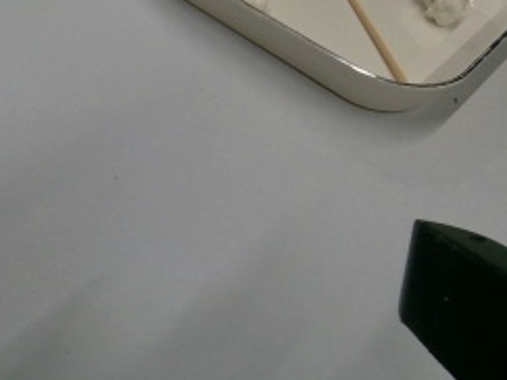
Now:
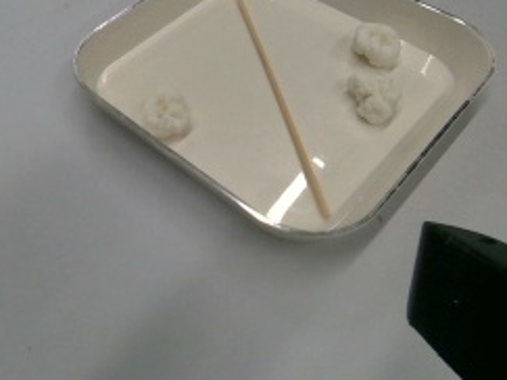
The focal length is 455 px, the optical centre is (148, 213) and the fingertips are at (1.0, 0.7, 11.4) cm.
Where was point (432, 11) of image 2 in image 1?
out of view
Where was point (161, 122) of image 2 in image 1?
out of view
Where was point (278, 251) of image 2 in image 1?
[359, 115]
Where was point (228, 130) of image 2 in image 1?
[303, 17]
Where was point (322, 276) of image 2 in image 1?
[397, 145]
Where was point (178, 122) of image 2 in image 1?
[258, 0]
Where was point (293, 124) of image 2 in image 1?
[366, 18]
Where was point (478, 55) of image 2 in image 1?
out of view
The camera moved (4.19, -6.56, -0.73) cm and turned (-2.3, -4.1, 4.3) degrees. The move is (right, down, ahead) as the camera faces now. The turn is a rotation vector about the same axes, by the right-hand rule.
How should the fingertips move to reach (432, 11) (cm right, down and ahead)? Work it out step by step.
Same point in image 1: out of view, so can't triangulate
Depth ≈ 21.6 cm
Right of the camera ≈ 13.7 cm
Down from the camera ≈ -9.7 cm
From the fingertips = (right, down, depth) − fingertips = (13.7, -9.7, 21.6) − (1.0, 0.7, 11.4) = (12.7, -10.4, 10.2) cm
Is that point where the fingertips would close? no
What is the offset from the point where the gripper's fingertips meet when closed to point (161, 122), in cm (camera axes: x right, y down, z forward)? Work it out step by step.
Same point in image 1: out of view, so can't triangulate
Depth ≈ 19.3 cm
Right of the camera = (x − centre x) × depth ÷ focal length = (161 − 148) × 19.3 ÷ 455 = 0.6 cm
Down from the camera = (y − centre y) × depth ÷ focal length = (122 − 213) × 19.3 ÷ 455 = -3.9 cm
From the fingertips = (right, down, depth) − fingertips = (0.6, -3.9, 19.3) − (1.0, 0.7, 11.4) = (-0.4, -4.6, 7.9) cm
Is that point where the fingertips would close? no
